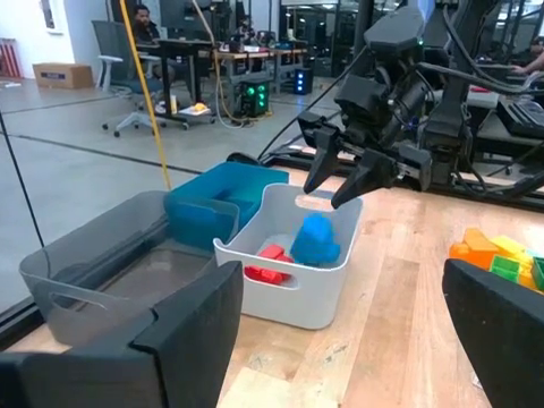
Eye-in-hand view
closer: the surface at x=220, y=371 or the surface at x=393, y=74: the surface at x=220, y=371
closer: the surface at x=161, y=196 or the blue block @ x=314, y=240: the blue block @ x=314, y=240
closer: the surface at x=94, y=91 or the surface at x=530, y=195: the surface at x=530, y=195
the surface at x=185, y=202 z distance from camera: 19.4 in
